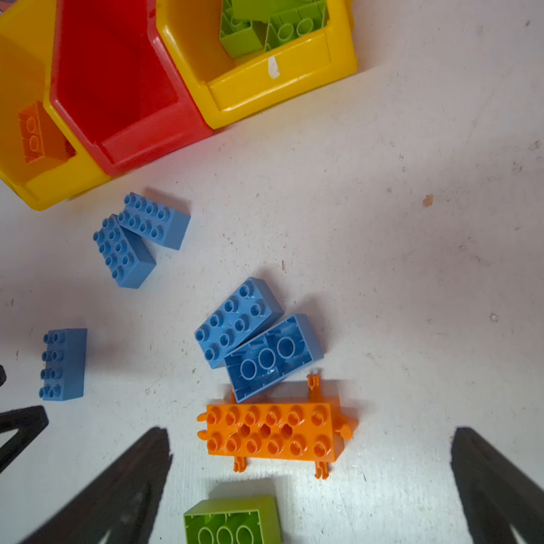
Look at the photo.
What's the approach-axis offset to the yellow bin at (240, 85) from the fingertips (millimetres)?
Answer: approximately 197 millimetres
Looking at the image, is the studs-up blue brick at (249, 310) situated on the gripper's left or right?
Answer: left
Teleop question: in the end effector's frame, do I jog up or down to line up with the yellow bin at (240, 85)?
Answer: up
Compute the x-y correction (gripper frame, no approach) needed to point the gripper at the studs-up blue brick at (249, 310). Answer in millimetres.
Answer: 45 millimetres left, 32 millimetres down
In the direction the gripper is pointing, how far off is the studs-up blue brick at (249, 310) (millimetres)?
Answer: approximately 120 millimetres
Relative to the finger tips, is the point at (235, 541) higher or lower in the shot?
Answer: lower
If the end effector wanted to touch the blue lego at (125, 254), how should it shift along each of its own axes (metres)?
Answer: 0.168 metres left, 0.021 metres down, 0.188 metres forward
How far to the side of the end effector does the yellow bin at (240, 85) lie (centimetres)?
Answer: 5.4 centimetres left
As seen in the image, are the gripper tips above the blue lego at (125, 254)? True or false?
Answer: false
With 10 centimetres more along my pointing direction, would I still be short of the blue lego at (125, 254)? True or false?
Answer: true
